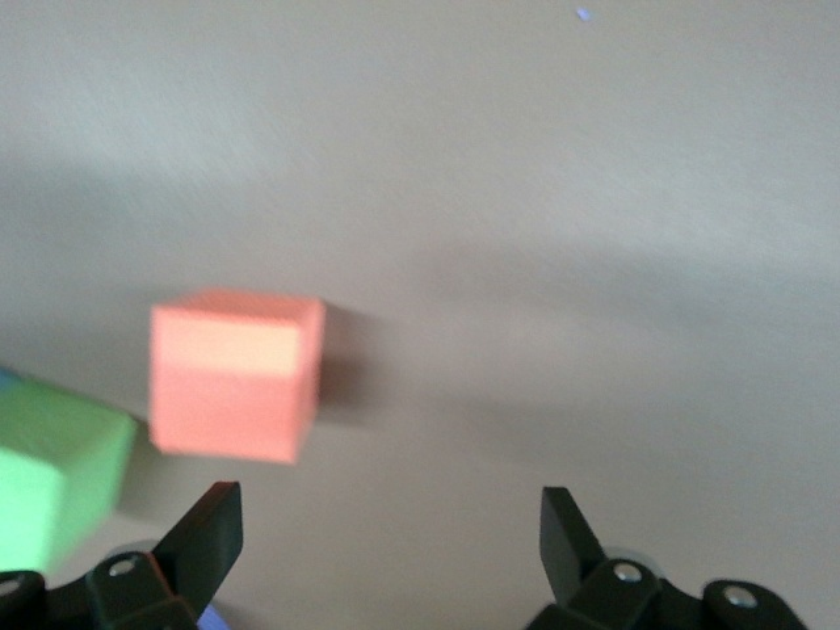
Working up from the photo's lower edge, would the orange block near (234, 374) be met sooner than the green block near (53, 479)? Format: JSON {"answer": "no"}
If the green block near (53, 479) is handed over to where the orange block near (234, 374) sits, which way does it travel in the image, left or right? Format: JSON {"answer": "right"}
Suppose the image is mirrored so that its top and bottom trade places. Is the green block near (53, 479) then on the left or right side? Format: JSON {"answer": "left"}
